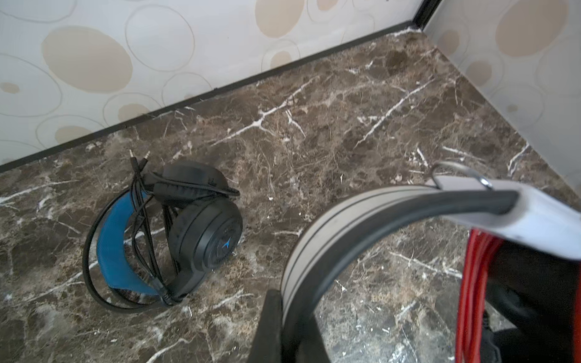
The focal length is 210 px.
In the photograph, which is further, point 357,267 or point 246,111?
point 246,111

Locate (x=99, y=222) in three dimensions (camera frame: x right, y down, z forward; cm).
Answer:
(-28.3, 5.7, 30.3)

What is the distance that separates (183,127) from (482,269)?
17.61 inches

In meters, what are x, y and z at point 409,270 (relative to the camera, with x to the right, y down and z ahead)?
(0.193, 0.135, 0.345)

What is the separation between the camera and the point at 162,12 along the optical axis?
1.047 ft

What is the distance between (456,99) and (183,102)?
59.8cm

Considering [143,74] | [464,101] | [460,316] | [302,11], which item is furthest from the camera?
[464,101]

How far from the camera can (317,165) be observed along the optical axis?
1.305 ft

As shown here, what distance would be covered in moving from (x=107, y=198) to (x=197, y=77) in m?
0.270

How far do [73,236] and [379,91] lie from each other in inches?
24.48

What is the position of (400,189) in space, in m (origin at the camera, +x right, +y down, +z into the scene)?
(0.040, 0.003, 0.077)

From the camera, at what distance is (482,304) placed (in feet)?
0.380

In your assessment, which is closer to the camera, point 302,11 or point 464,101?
point 302,11

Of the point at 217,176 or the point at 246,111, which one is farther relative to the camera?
the point at 246,111

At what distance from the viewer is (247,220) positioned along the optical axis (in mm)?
353

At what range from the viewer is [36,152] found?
0.379 meters

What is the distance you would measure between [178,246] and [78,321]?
20.3 centimetres

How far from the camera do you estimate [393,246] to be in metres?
0.356

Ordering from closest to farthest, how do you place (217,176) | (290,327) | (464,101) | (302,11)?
(290,327), (217,176), (302,11), (464,101)

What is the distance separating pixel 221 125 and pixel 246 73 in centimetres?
14.6

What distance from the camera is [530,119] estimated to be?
1.605 ft

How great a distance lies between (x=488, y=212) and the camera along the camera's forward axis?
6.9cm

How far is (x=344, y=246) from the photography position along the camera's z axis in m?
0.067
